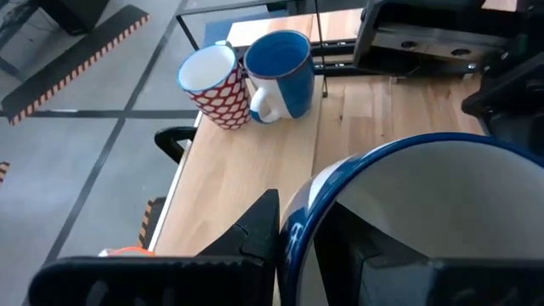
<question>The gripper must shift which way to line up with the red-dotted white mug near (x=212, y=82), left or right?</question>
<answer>left</answer>
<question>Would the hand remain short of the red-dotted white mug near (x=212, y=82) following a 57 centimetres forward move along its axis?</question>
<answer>no</answer>
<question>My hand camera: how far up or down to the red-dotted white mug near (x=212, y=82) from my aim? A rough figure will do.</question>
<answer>up: 2 centimetres</answer>
